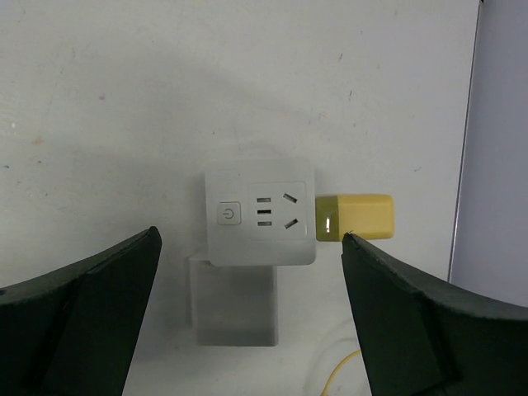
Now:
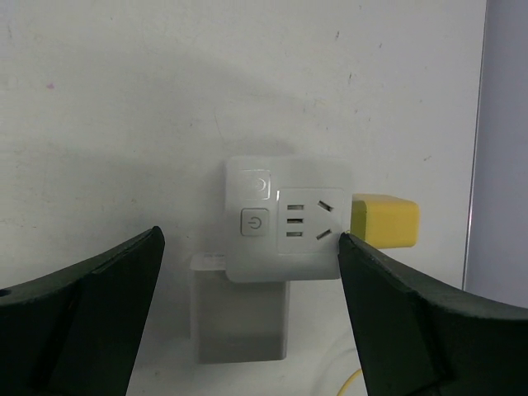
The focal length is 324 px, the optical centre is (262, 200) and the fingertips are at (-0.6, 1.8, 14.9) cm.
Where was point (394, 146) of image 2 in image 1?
[388, 157]
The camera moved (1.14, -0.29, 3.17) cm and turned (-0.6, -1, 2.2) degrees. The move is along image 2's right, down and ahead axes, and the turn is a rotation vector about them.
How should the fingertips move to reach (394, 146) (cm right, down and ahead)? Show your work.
Match in image 1: (388, 157)
Lens distortion: small
Corrected for the turn = (388, 157) rotated by (0.6, 1, -2.2) degrees = (393, 148)
Parallax in y = 148 - 146 = 2 px, too small to triangulate
Estimated depth ≈ 32.6 cm
Right of the camera = (x - centre x) · depth / focal length = (394 - 262) · 32.6 / 324 = 13.3 cm
Down from the camera = (y - centre y) · depth / focal length = (146 - 200) · 32.6 / 324 = -5.4 cm
From the fingertips = (right, down, depth) - fingertips = (13.3, -5.4, 32.6) - (-0.6, 1.8, 14.9) = (13.9, -7.2, 17.7) cm
Would closing now pinch that exact spot? no
